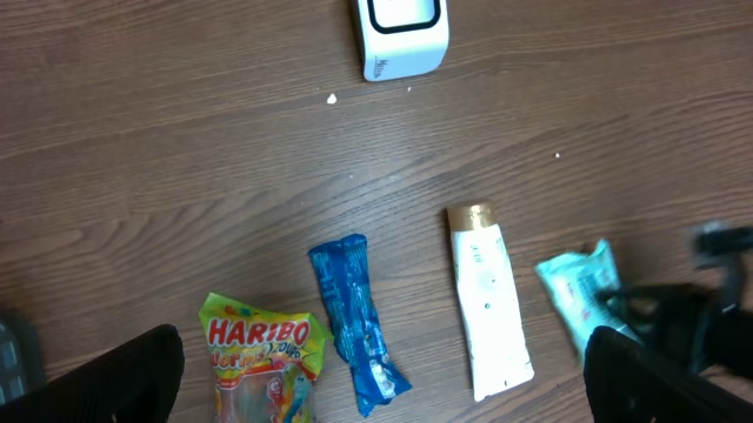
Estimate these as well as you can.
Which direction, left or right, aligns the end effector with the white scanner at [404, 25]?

right

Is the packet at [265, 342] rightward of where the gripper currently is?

no

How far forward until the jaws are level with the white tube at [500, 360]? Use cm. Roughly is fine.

23 cm

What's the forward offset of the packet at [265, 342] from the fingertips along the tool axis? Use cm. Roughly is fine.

20 cm

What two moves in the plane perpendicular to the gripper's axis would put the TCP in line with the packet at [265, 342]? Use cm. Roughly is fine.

left 11 cm, down 19 cm

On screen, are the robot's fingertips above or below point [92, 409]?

above

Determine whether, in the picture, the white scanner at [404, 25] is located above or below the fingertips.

above

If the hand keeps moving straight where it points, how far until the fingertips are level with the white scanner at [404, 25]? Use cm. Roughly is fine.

35 cm

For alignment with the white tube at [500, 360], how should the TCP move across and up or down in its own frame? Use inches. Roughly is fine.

right 5 in, down 10 in

